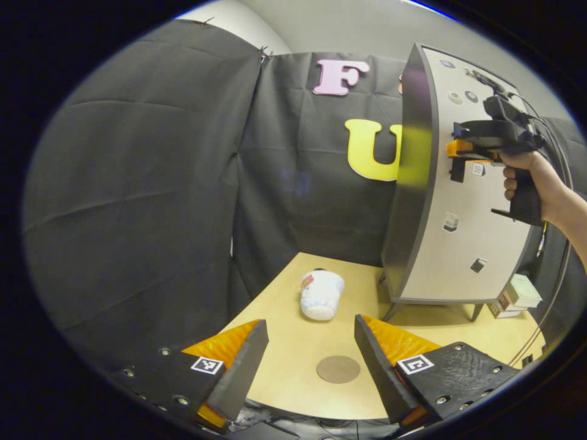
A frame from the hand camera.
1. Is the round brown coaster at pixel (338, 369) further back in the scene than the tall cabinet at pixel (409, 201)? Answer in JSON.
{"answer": false}
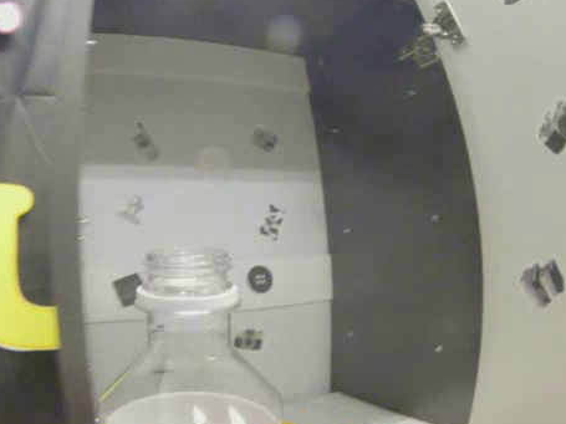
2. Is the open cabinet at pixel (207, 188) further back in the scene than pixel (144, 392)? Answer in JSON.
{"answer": true}
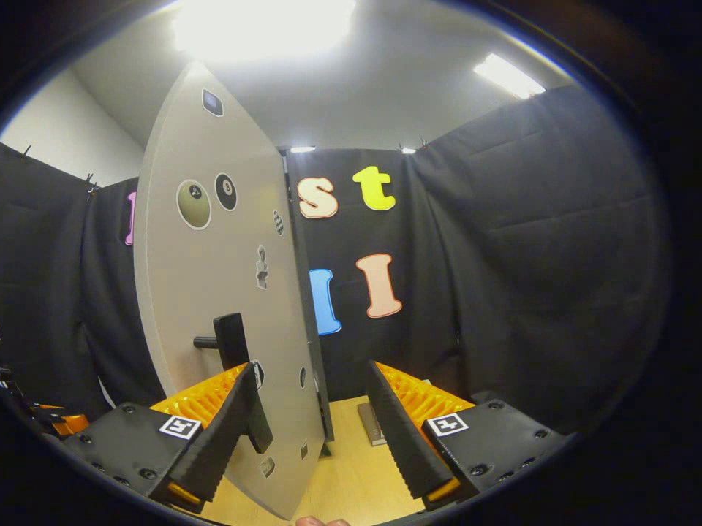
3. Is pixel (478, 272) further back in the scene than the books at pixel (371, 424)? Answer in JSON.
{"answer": true}
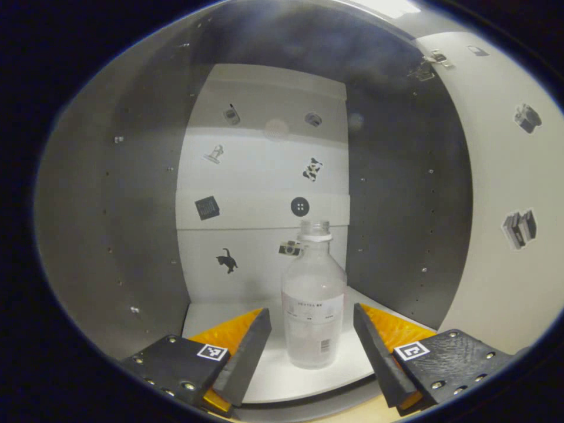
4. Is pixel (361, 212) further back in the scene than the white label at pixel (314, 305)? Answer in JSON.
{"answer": true}
